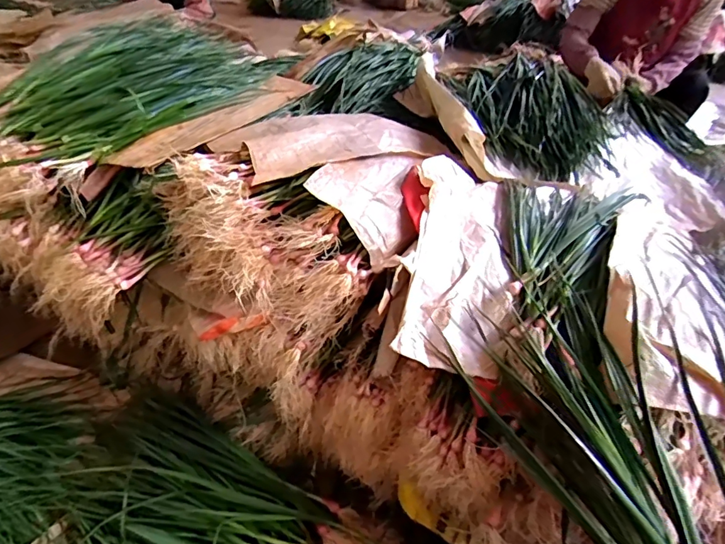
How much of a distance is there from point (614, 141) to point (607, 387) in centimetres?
82.5

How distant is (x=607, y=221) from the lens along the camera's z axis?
737mm

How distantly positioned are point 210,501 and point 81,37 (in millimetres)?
964

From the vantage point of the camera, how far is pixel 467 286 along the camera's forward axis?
692 millimetres

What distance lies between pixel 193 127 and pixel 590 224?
2.342 feet

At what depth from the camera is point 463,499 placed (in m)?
0.589

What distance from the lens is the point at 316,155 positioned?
0.777 m

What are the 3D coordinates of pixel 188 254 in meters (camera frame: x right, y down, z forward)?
(-0.272, -0.027, 0.713)

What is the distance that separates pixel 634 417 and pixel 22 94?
3.473ft

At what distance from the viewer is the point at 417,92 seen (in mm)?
1261

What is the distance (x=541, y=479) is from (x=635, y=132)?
3.469 ft

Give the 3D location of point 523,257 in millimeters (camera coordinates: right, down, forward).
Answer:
(249, -23, 711)

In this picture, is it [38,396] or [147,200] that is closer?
[147,200]

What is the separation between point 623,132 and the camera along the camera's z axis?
119.0 centimetres

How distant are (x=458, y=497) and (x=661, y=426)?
254 mm

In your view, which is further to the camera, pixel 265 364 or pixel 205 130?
pixel 205 130

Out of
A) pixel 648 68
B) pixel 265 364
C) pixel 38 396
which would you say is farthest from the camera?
pixel 648 68

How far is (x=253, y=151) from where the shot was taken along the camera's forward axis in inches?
28.56

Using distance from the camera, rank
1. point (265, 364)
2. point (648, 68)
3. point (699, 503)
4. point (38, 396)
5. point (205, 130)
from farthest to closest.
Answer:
point (648, 68)
point (38, 396)
point (205, 130)
point (265, 364)
point (699, 503)

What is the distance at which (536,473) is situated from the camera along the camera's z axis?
50.6 cm

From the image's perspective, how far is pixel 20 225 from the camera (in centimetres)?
78.0

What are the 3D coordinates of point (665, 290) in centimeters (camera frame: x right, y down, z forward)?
(40.8, 2.5, 61.7)

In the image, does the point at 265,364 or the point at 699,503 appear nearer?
the point at 699,503
